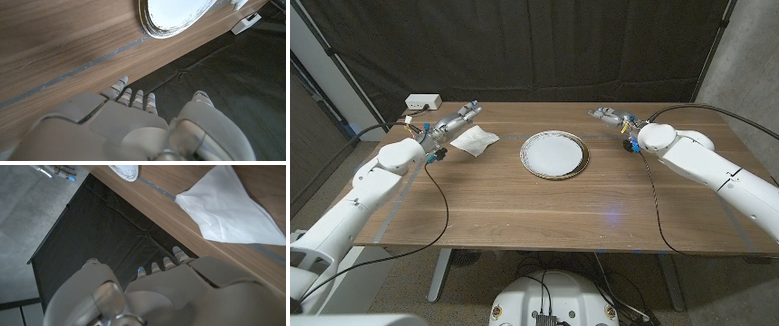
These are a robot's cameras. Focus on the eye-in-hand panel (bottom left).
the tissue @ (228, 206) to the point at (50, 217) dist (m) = 1.239
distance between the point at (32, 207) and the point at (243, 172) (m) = 1.218
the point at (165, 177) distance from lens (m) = 0.228
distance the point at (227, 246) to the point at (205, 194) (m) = 0.150
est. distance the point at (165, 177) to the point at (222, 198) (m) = 0.125
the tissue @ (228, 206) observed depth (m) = 0.168
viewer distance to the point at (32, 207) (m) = 0.795
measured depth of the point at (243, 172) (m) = 0.123
